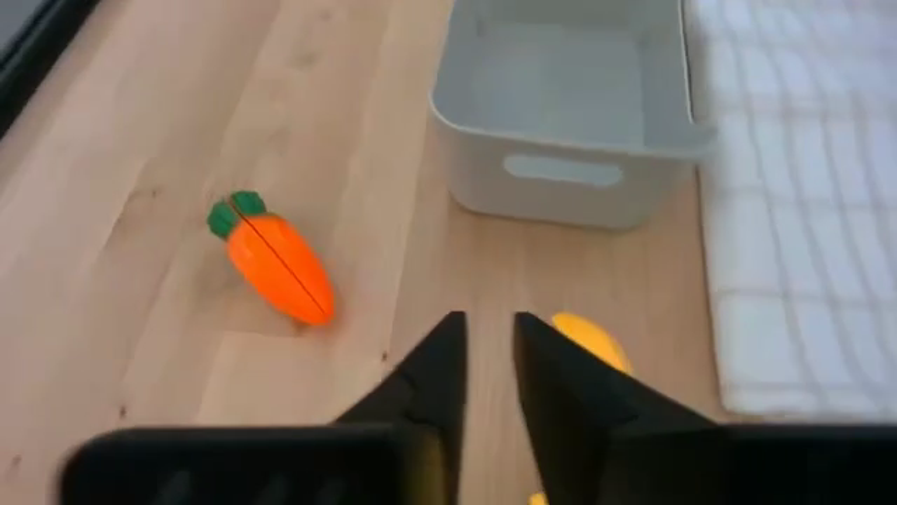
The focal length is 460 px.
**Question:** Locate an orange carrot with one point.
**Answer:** (274,263)

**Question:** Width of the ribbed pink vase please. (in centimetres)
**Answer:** I'd need a view that shows the ribbed pink vase, and this one doesn't.

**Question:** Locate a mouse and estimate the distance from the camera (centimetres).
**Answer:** I don't see any mouse in this image.

